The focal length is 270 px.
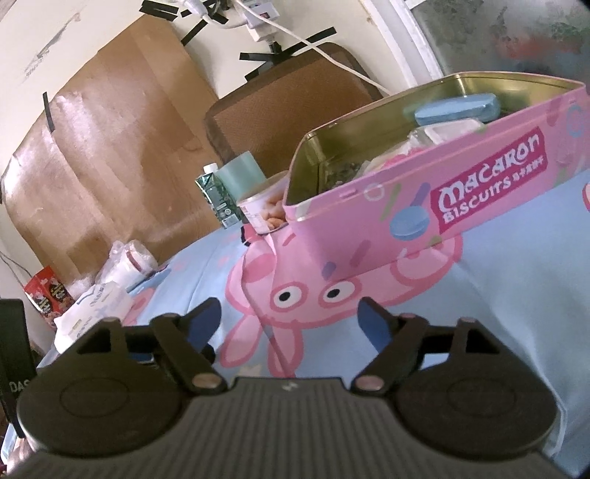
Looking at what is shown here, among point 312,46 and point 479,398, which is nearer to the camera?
point 479,398

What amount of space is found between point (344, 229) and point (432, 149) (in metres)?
0.079

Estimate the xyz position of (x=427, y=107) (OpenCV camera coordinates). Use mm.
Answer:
(215, -201, 350)

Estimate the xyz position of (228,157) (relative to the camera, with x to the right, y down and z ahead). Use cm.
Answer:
(-12.6, -16.9, 55.7)

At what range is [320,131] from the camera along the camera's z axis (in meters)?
0.425

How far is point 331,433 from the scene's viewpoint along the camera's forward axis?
0.041 meters

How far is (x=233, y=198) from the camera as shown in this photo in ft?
1.747

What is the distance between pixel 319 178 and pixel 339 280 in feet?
0.707

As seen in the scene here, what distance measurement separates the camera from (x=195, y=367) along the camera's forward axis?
63 millimetres

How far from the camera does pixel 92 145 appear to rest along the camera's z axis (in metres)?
0.517

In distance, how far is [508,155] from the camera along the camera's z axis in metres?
0.134

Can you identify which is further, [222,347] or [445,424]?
[222,347]

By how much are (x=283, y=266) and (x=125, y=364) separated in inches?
8.14

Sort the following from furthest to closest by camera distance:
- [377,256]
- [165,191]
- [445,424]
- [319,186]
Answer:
1. [165,191]
2. [319,186]
3. [377,256]
4. [445,424]

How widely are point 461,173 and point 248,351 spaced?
192mm

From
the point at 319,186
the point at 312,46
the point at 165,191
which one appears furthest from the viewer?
the point at 165,191

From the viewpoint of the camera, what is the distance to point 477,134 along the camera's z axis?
0.133 meters

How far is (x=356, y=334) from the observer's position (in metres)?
0.154

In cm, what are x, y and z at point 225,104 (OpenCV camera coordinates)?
(-12.9, -27.7, 51.6)

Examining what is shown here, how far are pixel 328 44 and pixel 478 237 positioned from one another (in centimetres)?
52.6

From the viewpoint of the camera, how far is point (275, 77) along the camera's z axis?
1.627ft

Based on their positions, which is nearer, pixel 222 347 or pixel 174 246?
pixel 222 347

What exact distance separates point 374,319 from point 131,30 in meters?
0.720
